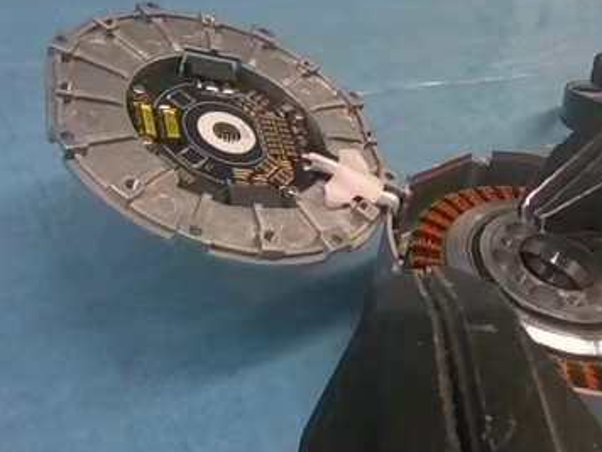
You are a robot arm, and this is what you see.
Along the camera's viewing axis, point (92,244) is 0.205 m out.
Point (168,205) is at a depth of 0.155 m.
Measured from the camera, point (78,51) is 0.174 m away.
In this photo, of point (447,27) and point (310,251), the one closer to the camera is point (310,251).
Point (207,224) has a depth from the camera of 0.155 m.
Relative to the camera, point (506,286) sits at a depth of 0.162 m.
